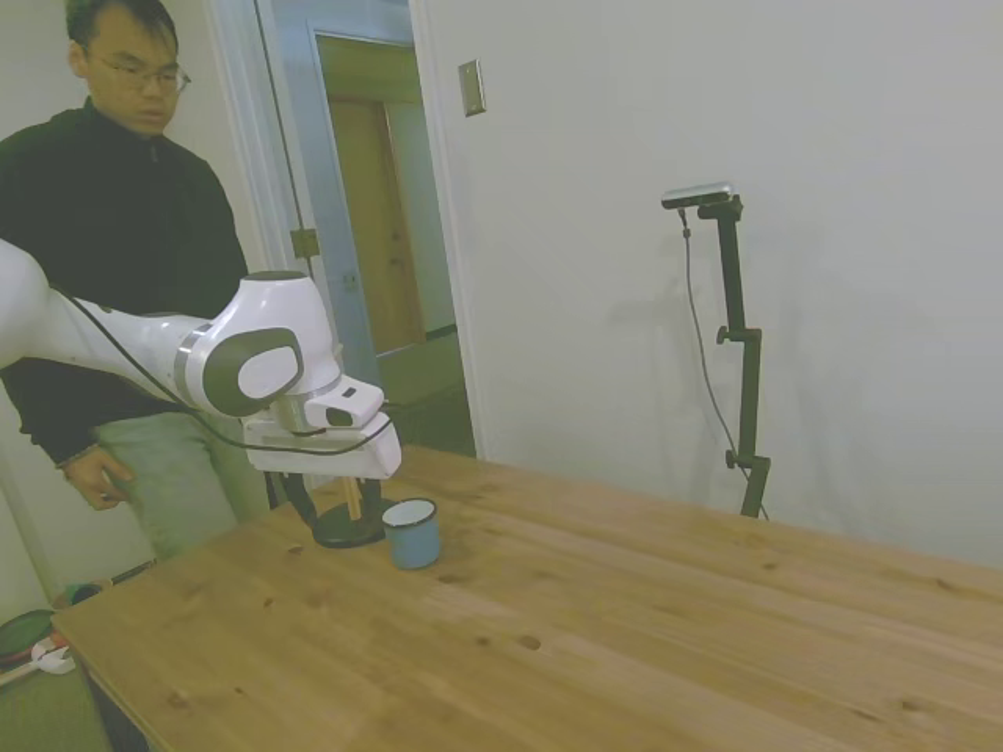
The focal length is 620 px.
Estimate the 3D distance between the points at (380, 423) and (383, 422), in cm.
0.6
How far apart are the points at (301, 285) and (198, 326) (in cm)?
11.1
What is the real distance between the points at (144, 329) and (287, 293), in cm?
15.0
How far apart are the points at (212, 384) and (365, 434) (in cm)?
17.9
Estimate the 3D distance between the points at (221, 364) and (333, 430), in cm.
16.2
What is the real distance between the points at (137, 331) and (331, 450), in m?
0.242
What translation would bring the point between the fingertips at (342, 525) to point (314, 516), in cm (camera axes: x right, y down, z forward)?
-3.9, -1.1, 0.7
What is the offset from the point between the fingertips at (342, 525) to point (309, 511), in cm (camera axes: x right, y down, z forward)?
-4.2, -2.0, -0.4
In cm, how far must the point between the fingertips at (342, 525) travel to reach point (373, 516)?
5.5
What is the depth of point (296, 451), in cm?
75.6
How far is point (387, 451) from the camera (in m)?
0.725
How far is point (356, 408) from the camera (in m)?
0.697
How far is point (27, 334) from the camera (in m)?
0.455
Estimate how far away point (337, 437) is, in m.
0.733
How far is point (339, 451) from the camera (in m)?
0.738
